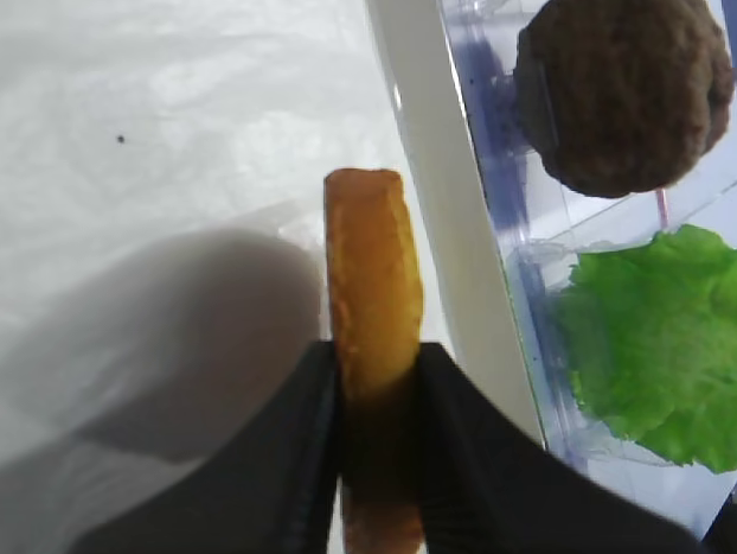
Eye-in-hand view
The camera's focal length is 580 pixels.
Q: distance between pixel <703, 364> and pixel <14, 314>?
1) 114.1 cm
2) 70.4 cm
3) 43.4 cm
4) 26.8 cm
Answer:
4) 26.8 cm
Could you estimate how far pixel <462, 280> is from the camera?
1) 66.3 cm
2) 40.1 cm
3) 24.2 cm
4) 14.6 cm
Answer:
3) 24.2 cm
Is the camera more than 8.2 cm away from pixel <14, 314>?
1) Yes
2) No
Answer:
1) Yes
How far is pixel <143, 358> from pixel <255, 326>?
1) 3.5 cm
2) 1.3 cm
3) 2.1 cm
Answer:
1) 3.5 cm
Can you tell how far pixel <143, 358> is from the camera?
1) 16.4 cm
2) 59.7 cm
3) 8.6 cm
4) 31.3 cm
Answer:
1) 16.4 cm
